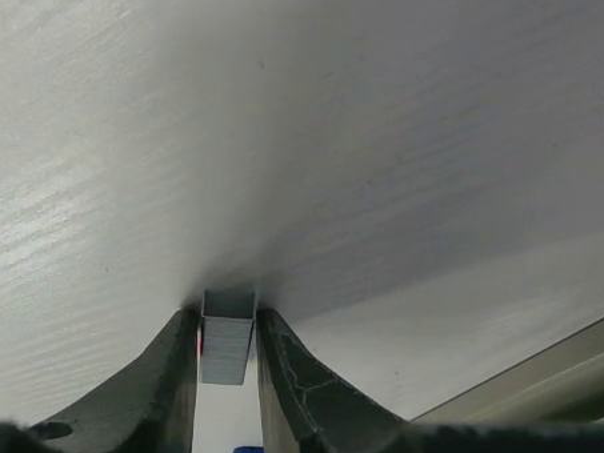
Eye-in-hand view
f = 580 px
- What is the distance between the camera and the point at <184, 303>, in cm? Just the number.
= 14.3
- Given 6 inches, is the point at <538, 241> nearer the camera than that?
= yes
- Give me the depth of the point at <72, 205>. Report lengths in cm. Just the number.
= 11.3
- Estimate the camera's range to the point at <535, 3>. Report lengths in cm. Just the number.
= 8.7
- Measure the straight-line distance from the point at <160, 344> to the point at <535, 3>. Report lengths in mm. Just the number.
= 86
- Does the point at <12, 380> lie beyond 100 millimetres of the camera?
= yes
